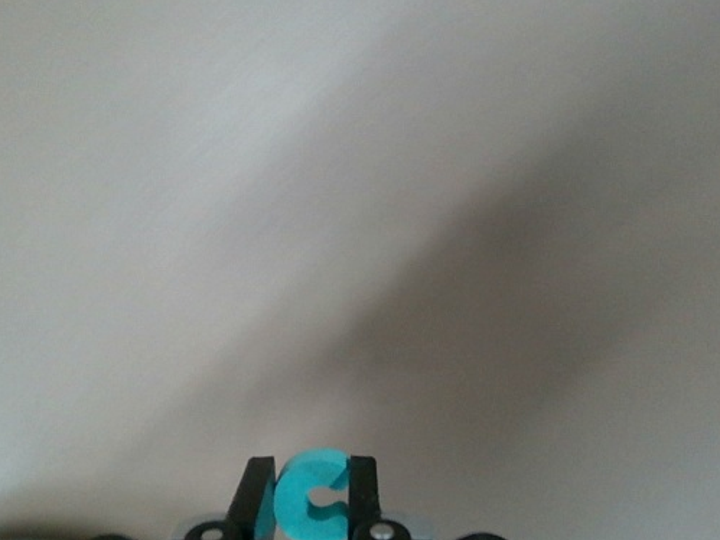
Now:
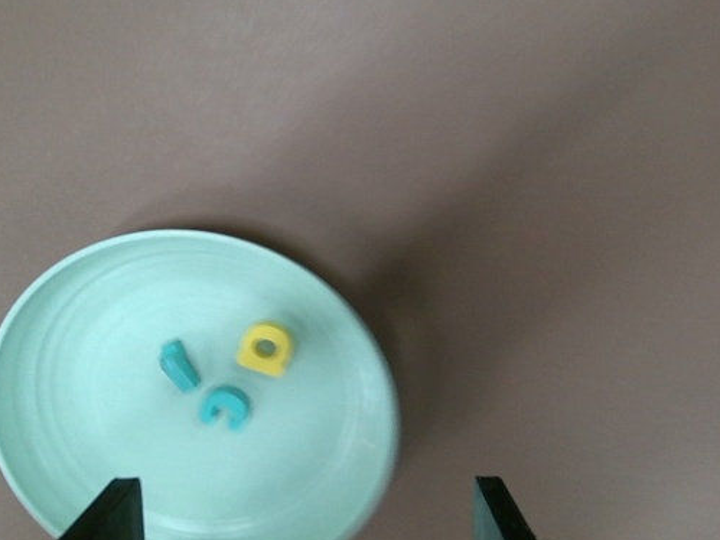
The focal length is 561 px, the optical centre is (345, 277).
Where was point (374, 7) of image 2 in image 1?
[160, 335]
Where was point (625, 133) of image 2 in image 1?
[445, 434]
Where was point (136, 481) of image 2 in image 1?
on the gripper
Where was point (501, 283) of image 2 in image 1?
out of view
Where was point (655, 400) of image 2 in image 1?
out of view
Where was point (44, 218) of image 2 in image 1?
out of view
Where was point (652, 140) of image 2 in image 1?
[477, 439]
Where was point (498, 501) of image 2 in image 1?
on the gripper
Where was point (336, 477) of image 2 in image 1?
out of view
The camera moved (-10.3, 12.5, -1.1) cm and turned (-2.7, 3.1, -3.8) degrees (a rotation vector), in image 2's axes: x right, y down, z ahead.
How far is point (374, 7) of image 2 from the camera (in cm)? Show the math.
In image 1: (160, 335)
Lens distortion: small
Corrected for the turn = (160, 335) rotated by (2.7, -3.1, 3.8) degrees = (124, 296)
Disparity in y = 296 - 7 = 289 px
Pixels from centre = 296 - 277 = 19 px
Depth = (focal length × move down - pixels from centre × move ahead) / disparity = (561 × 12.5 - 19 × (-1.1)) / 289 = (7012.5 - (-20.9)) / 289 = 7033.4 / 289 = 24.3 cm
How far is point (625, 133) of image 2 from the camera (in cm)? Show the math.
In image 1: (445, 434)
Lens distortion: small
Corrected for the turn = (445, 434) rotated by (2.7, -3.1, 3.8) degrees = (403, 410)
Disparity in y = 410 - 133 = 277 px
Pixels from centre = 410 - 277 = 133 px
Depth = (focal length × move down - pixels from centre × move ahead) / disparity = (561 × 12.5 - 133 × (-1.1)) / 277 = (7012.5 - (-146.3)) / 277 = 7158.8 / 277 = 25.8 cm
